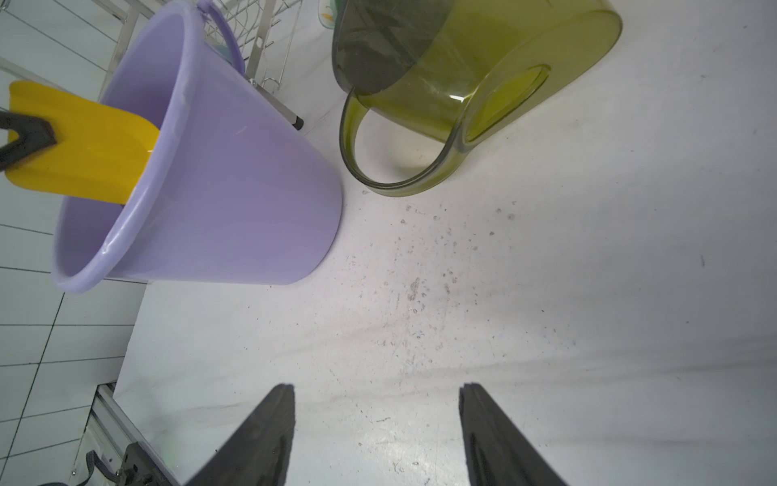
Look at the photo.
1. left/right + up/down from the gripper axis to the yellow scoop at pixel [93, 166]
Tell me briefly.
Go 19.4 cm to the left and 4.9 cm up.
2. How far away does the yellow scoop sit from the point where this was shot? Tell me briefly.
Roughly 18.4 cm.
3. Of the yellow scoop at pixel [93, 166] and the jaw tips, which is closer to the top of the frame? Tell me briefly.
The yellow scoop at pixel [93, 166] is closer to the top edge than the jaw tips.
